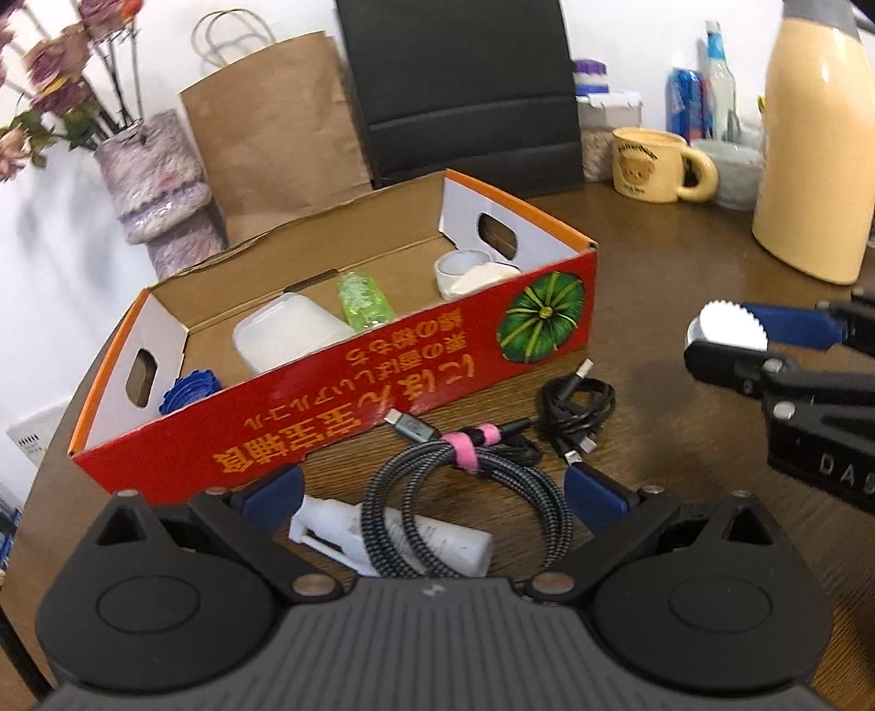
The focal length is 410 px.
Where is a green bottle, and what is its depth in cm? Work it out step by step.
Pixel: (366, 307)
Edges: (342, 306), (382, 292)
Size in the image = √((382 − 342)² + (306 − 292)²) = 42 px
Actual size ≈ 3.1 cm
Depth = focal length × actual size ÷ size in the image = 410 × 3.1 ÷ 42 = 30.3 cm
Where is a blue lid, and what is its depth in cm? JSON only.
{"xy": [190, 388], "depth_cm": 27.3}
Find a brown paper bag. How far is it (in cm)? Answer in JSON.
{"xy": [272, 119], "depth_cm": 40.9}
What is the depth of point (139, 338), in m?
0.29
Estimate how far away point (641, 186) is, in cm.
41.7
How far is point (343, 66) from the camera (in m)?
0.42
